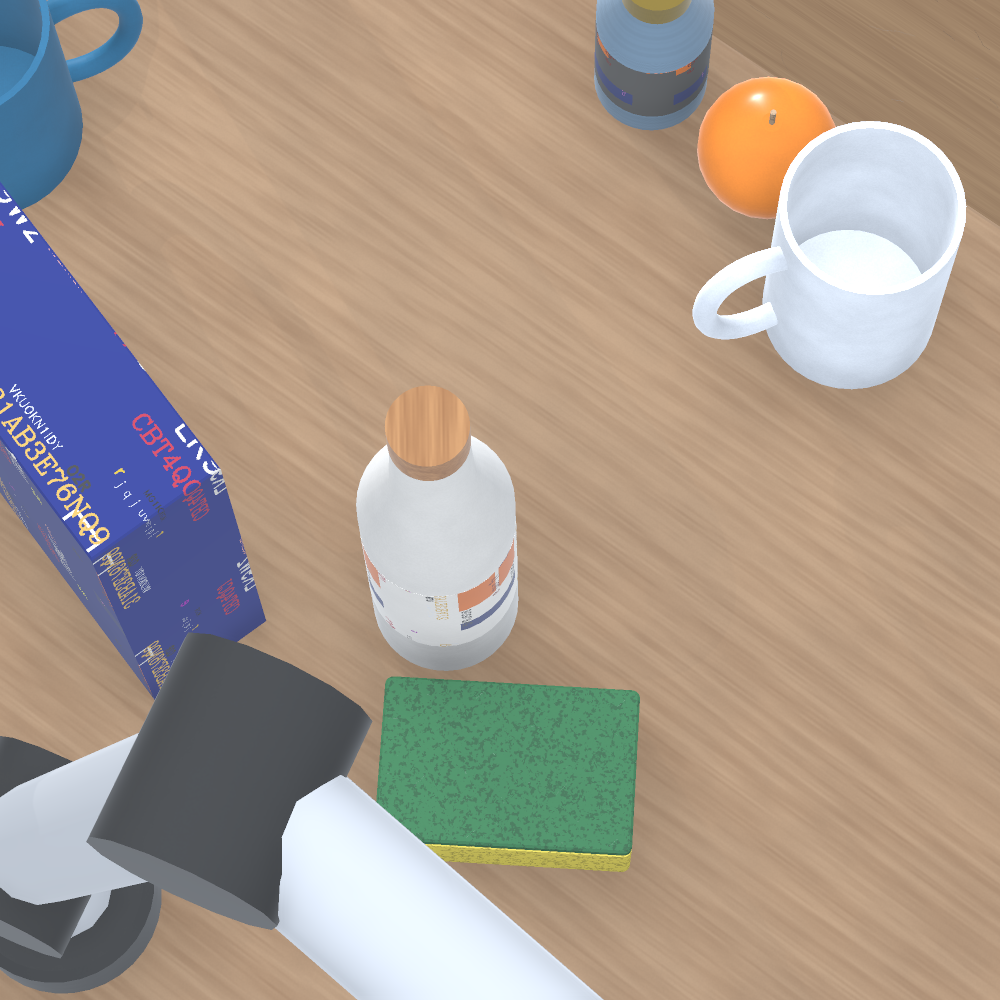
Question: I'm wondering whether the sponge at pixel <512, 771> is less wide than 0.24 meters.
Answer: Yes.

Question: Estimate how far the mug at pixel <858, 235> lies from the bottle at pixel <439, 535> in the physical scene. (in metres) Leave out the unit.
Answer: 0.3

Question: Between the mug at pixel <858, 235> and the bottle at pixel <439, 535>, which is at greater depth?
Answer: mug

